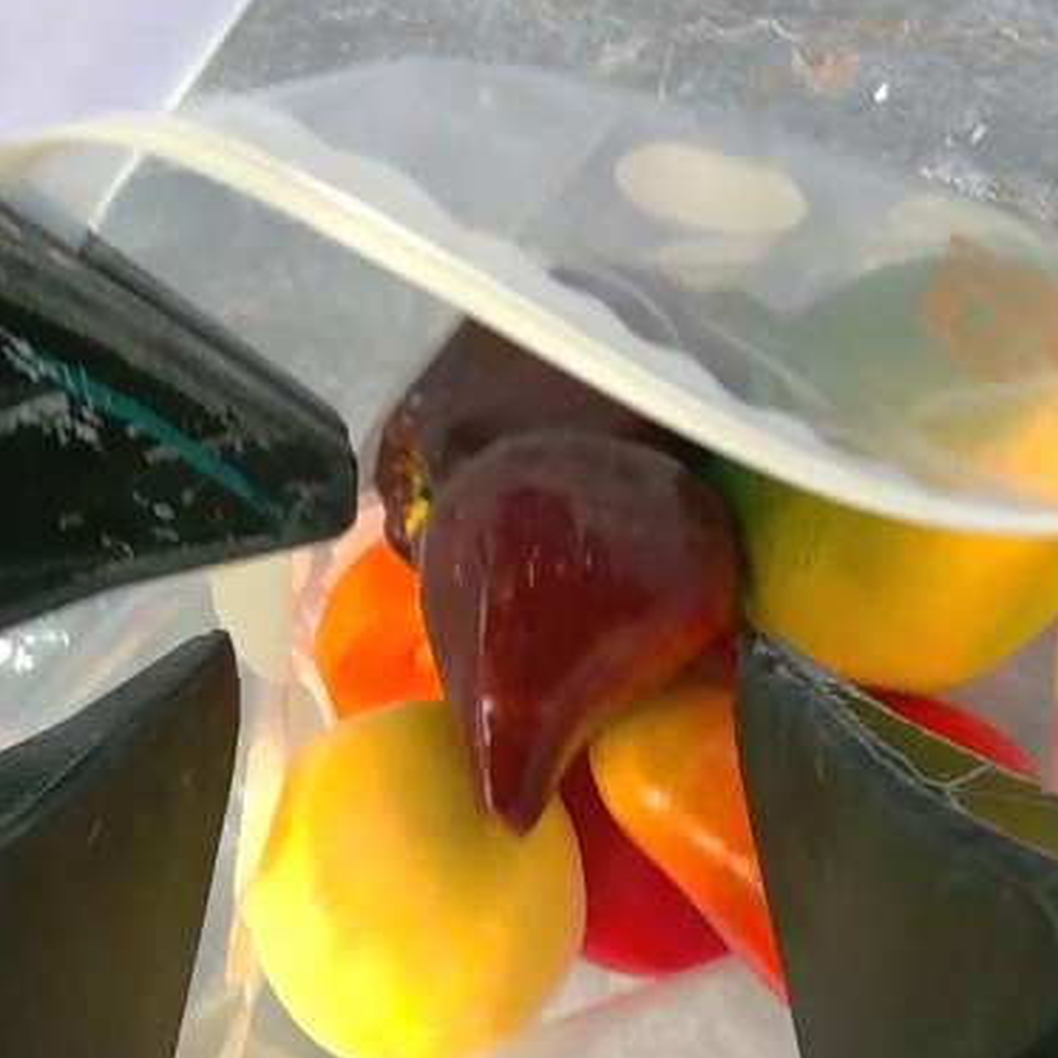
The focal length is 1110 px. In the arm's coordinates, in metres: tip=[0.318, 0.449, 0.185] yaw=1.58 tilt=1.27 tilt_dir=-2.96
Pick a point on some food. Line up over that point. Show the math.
Food: pixel (418, 928)
Where the gripper would land: (546, 674)
Offset right in the picture ≈ -0.029 m
Offset up in the picture ≈ -0.037 m
Picture right, in the arm's axes = (cos(yaw), sin(yaw)) = (cos(1.58), sin(1.58)) = (-0.009, 1.000)
Picture up, in the arm's axes = (-sin(yaw), cos(yaw)) = (-1.000, -0.009)
Move = offset right × picture right + offset up × picture up = -0.029 × (-0.009, 1.000) + (-0.037) × (-1.000, -0.009) = (0.037, -0.029) m
Target = tip + move = (0.318, 0.449) + (0.037, -0.029) = (0.355, 0.420) m
Distance to move = √(0.037² + (-0.029)²) = 0.047 m
Lined up already (within 0.02 m)? 0.047 ≥ 0.02, so no
